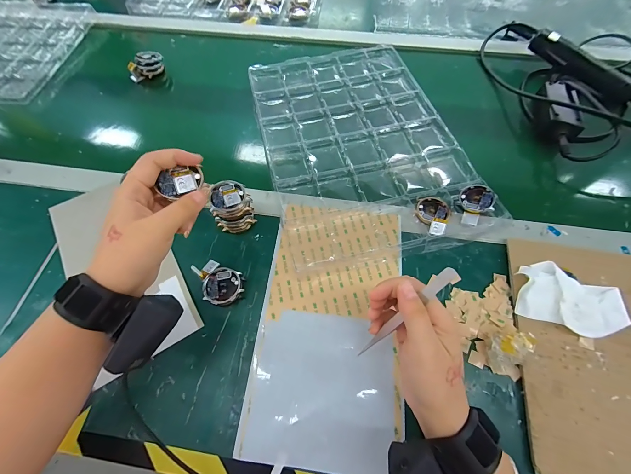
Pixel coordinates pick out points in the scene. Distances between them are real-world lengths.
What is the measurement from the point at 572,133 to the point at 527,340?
0.36 m

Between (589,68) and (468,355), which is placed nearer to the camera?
(468,355)

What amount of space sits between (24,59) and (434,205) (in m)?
0.85

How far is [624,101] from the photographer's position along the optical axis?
0.49m

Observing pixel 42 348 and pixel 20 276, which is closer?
pixel 42 348

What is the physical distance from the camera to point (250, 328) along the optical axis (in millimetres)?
324

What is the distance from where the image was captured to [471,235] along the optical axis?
36.3 cm

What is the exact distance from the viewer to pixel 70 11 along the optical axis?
645 mm

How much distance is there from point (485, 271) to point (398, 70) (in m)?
0.42

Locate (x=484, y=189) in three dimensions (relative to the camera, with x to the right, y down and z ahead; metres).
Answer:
(0.240, -0.068, 0.387)

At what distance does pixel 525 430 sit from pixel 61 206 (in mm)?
648

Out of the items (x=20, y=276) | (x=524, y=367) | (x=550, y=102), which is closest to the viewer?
(x=524, y=367)

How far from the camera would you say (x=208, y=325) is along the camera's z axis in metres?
0.33

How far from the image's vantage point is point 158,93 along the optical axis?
21.98 inches

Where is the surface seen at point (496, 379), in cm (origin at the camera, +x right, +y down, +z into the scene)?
(19.7, 15.6, 29.6)

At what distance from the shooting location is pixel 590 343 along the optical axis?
0.30 metres

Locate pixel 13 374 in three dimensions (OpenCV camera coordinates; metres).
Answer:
(-0.233, 0.106, 0.208)

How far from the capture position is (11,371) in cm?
20.7

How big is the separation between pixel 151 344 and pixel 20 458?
0.407ft

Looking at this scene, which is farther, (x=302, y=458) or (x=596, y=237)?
(x=596, y=237)

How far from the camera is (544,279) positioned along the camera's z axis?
0.32 meters

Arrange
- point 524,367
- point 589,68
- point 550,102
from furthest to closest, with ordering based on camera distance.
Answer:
point 589,68 > point 550,102 > point 524,367

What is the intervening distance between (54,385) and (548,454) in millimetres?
450
